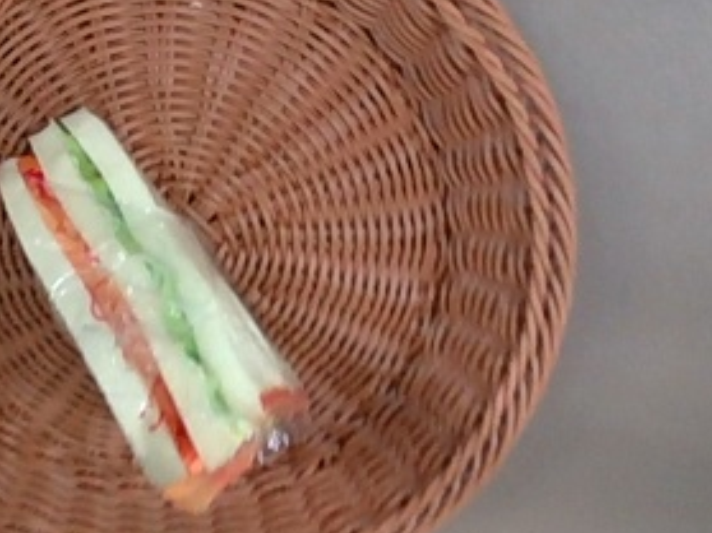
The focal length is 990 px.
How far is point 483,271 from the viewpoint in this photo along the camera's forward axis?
392 mm

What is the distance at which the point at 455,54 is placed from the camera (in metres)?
0.350

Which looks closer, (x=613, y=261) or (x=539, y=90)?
(x=539, y=90)

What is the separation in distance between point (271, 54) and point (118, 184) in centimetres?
8.0

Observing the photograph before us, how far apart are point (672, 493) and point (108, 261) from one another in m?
0.277

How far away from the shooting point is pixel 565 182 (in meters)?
0.355

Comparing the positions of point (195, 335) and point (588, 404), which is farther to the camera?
point (588, 404)

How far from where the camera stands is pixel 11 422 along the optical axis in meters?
0.413

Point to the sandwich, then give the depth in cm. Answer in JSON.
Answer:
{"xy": [151, 320], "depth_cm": 31.8}

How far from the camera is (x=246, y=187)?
38.5 centimetres

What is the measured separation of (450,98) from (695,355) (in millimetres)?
164

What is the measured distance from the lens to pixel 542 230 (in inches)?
14.10

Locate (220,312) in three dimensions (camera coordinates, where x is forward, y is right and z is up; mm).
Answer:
(320, -44, -15)

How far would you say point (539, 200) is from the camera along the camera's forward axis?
1.165 ft

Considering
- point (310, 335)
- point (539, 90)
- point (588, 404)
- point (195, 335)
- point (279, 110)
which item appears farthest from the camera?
point (588, 404)

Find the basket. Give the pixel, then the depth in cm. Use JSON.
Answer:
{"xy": [325, 121], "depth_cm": 38.4}

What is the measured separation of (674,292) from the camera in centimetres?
43.6

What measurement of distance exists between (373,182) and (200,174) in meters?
0.068

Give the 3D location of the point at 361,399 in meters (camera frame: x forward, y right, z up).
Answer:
(0.423, 0.001, -0.055)
